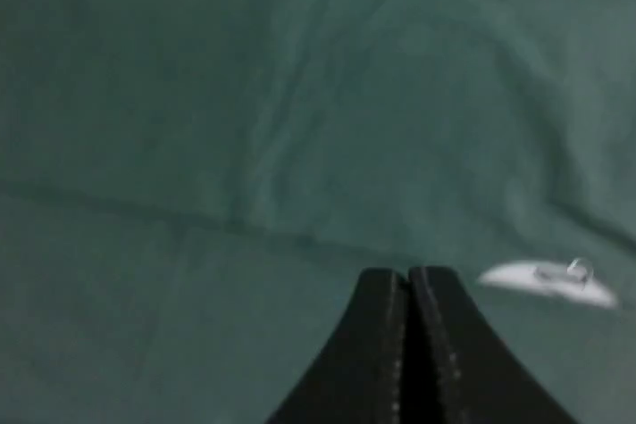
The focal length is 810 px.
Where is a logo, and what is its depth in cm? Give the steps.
Location: (548, 280)
Opposite edges: (496, 265), (606, 286)
Apparent size = sqrt((606 - 496)^2 + (286 - 265)^2) = 112 px
True size ≈ 4.6 cm
Depth = focal length * true size / apparent size = 810 * 4.6 / 112 = 33.3 cm
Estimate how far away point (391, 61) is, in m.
0.40
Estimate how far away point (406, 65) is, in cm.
39.8
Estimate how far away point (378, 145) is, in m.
0.38
